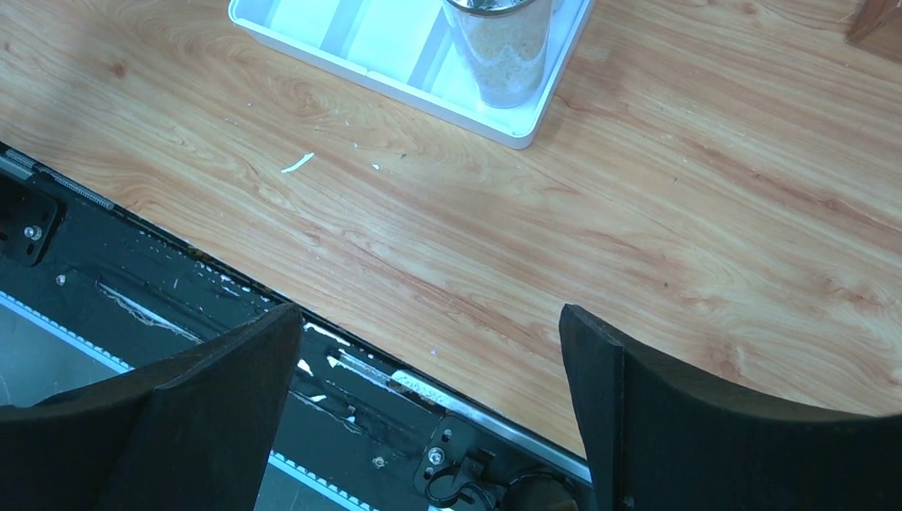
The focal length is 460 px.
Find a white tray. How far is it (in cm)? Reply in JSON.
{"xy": [377, 42], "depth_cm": 38.7}
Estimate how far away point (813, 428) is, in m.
0.047
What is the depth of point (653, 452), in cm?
8.2
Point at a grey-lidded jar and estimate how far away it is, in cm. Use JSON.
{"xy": [499, 27], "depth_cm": 23.9}
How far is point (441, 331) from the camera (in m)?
0.379
